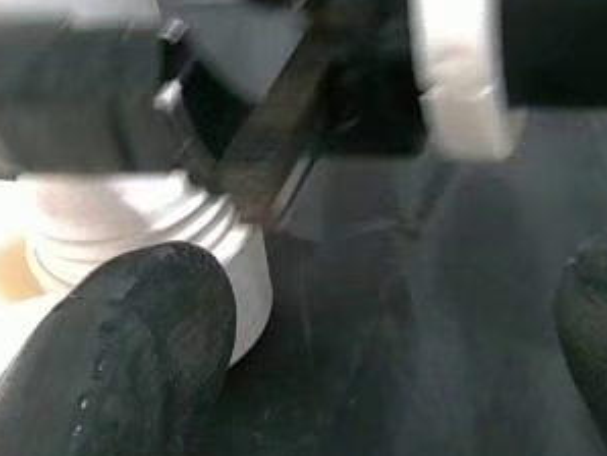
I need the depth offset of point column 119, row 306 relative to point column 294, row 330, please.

Just about -14.3 cm.

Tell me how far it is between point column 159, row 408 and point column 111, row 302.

Around 1.0 cm.

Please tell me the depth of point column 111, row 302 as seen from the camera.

Close to 7.5 cm.

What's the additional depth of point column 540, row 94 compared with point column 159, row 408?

My estimate is 4.5 cm.

